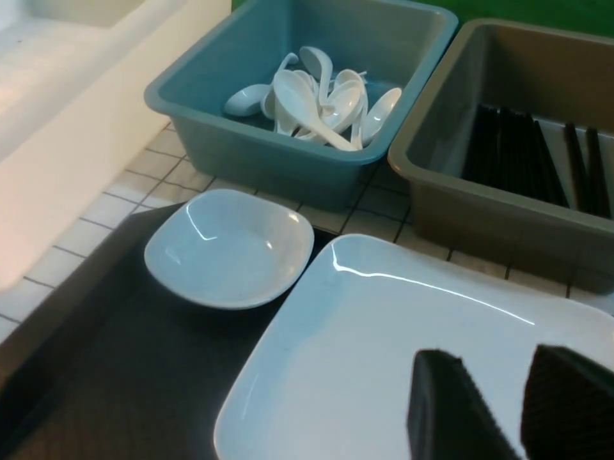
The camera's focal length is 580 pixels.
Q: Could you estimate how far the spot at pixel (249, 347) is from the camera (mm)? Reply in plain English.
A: The camera is separated from the spot at pixel (249, 347) by 438 mm.
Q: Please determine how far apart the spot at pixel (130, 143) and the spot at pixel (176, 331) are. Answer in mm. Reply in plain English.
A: The vector from the spot at pixel (130, 143) to the spot at pixel (176, 331) has a length of 232 mm.
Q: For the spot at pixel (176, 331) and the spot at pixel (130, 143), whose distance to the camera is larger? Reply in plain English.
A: Of the spot at pixel (176, 331) and the spot at pixel (130, 143), the more remote from the camera is the spot at pixel (130, 143).
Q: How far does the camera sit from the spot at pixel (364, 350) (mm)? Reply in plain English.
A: The camera's distance to the spot at pixel (364, 350) comes out to 437 mm.
